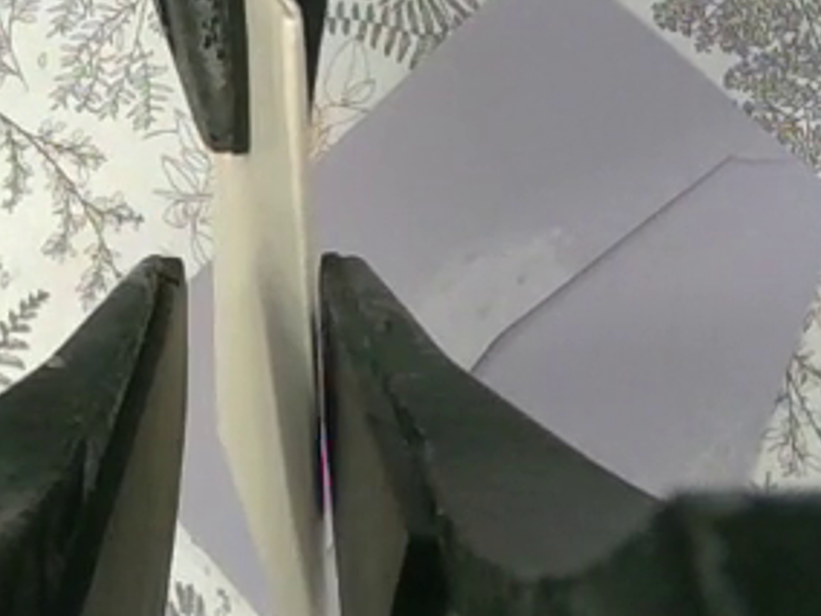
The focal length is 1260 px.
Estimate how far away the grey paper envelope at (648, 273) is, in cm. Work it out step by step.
Physical span ~ 14.8 cm
Opposite edges: (411, 76), (778, 380)
Apparent span = sqrt((778 - 411)**2 + (380 - 76)**2) = 477 px
Depth = focal length * physical span / apparent span = 1260 * 14.8 / 477 = 39.1 cm
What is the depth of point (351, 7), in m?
0.436
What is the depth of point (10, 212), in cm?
42.7
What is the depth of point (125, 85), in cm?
43.7
